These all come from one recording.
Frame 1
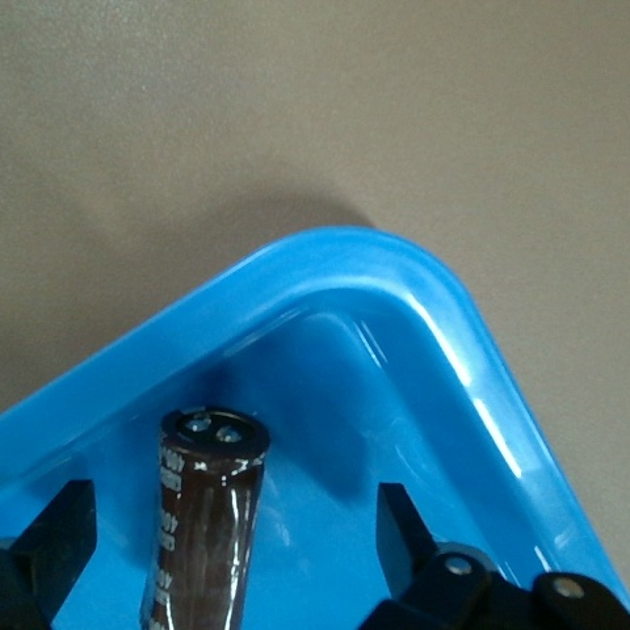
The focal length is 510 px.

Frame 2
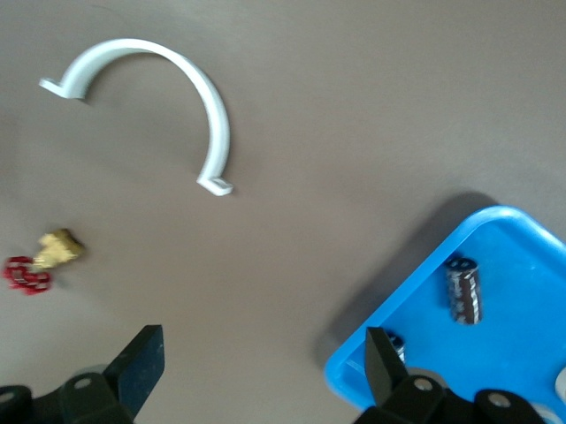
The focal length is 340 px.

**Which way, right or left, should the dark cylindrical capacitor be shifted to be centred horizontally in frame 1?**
right

